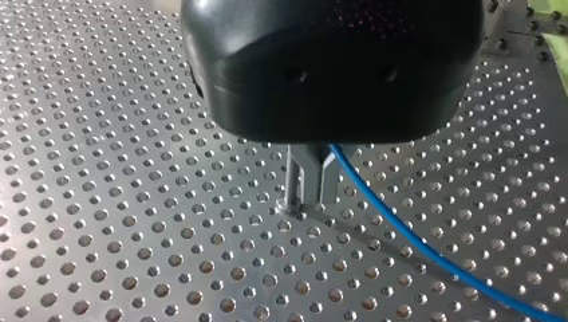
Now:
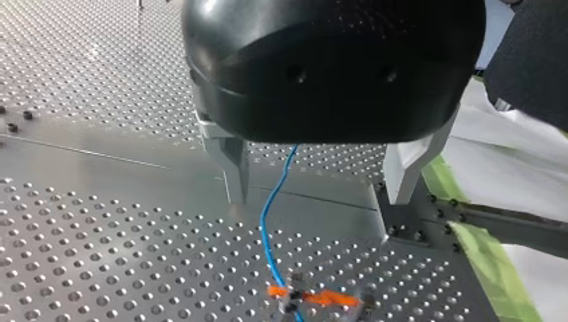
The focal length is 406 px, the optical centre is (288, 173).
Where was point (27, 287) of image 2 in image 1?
[122, 75]
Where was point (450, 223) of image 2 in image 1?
[545, 35]
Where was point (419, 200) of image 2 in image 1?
[512, 13]
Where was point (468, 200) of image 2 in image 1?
out of view
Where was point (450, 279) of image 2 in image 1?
[528, 84]
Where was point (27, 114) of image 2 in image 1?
out of view
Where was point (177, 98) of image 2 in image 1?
out of view
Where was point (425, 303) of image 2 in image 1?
[490, 102]
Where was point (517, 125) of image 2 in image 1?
out of view
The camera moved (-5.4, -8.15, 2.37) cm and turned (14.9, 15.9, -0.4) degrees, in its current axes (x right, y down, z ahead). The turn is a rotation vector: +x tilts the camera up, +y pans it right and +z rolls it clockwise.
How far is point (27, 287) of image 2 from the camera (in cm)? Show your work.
In image 1: (122, 75)
Lens distortion: small
With the camera's turn undone = (122, 75) rotated by (-14.9, -15.9, 0.4) degrees = (-22, 174)
Parallax in y = 174 − 287 = -113 px
Pixels from centre = 174 − 173 = 1 px
Depth = (focal length × move down − pixels from centre × move ahead) ÷ parallax = (406 × (-8.15) − 1 × 2.37) ÷ (-113) = (-3308.9 − 2.37) ÷ (-113) = -3311.27 ÷ (-113) = 29.3 cm
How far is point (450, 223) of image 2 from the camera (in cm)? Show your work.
In image 1: (545, 35)
Lens distortion: small
With the camera's turn undone = (545, 35) rotated by (-14.9, -15.9, 0.4) degrees = (400, 156)
Parallax in y = 156 − 223 = -67 px
Pixels from centre = 156 − 173 = -17 px
Depth = (focal length × move down − pixels from centre × move ahead) ÷ parallax = (406 × (-8.15) − (-17) × 2.37) ÷ (-67) = (-3308.9 − (-40.29)) ÷ (-67) = -3268.61 ÷ (-67) = 48.8 cm
